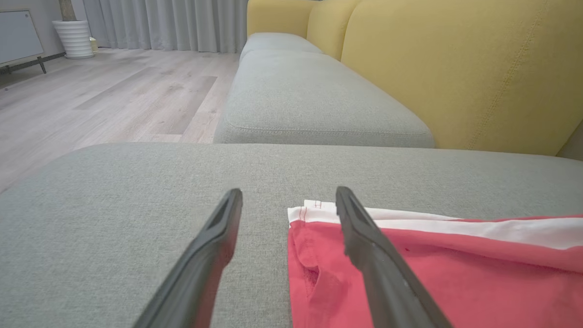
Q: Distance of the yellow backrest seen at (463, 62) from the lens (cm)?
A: 59.1 cm.
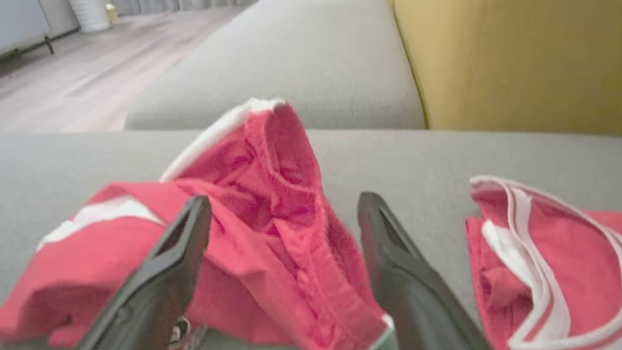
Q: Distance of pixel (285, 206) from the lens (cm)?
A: 24.8 cm.
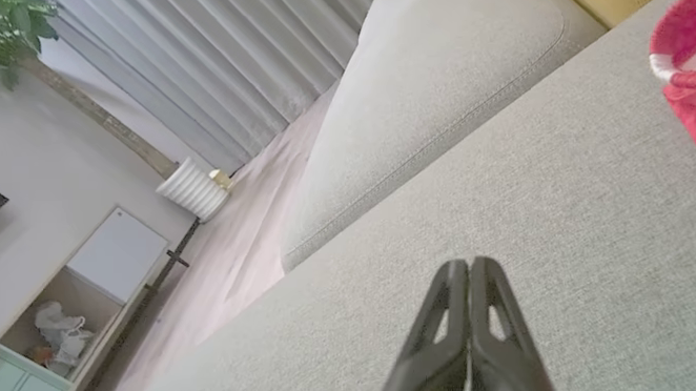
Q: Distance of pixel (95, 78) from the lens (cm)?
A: 415.5 cm.
